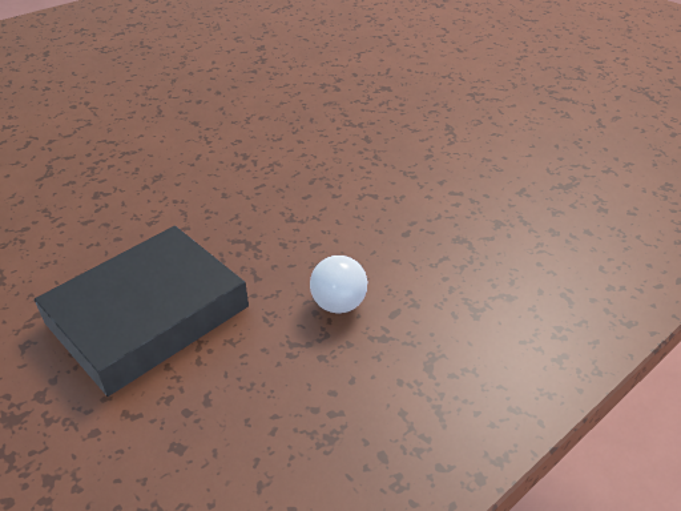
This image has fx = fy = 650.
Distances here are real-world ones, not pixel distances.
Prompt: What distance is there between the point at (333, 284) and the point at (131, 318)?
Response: 0.13 metres

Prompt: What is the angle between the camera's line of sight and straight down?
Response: 48 degrees

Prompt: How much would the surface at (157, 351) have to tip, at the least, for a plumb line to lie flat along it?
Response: 0 degrees

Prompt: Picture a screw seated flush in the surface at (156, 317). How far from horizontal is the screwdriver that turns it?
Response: 90 degrees

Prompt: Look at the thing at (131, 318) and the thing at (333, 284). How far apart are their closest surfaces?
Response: 0.04 metres

